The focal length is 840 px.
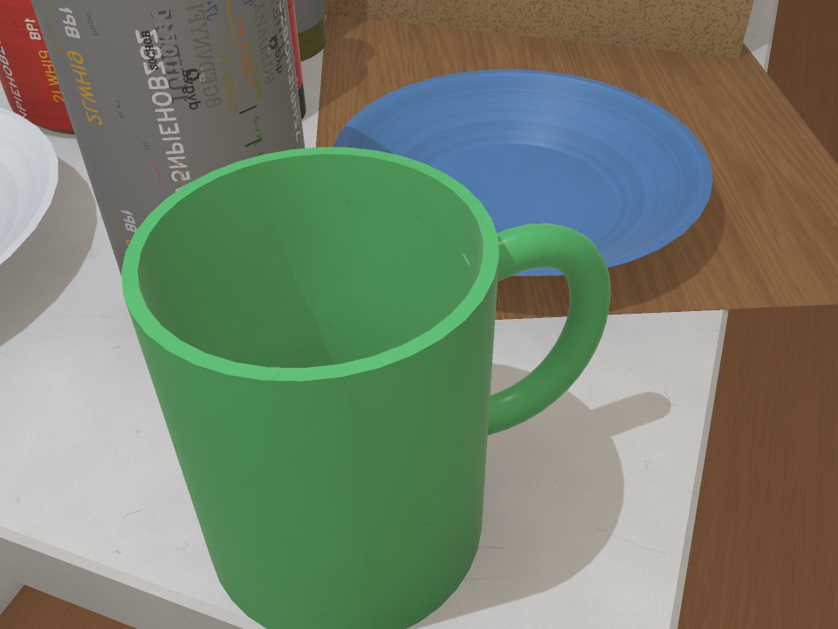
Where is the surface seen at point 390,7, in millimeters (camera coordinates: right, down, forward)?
(-15, -166, 454)

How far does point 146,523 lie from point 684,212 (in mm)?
199

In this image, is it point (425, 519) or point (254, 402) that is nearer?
point (254, 402)

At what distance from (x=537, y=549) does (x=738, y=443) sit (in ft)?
3.789

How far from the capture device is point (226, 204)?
0.617 ft

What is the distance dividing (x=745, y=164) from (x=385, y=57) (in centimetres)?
18.5

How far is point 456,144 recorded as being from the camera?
1.161 ft

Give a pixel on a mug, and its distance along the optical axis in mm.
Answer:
(357, 440), 150 mm

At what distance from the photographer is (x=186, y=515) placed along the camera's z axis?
0.227 meters

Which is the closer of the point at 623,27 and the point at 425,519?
the point at 425,519

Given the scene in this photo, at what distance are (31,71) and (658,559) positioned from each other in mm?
307

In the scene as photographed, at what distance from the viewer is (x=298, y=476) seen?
0.509 feet

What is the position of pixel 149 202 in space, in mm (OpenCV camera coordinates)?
(-75, -31, 236)

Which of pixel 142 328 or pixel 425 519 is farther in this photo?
pixel 425 519

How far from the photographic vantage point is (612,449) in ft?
0.791

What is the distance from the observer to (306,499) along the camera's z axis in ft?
0.525

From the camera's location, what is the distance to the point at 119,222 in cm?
24.7

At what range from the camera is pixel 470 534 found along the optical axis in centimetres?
20.2
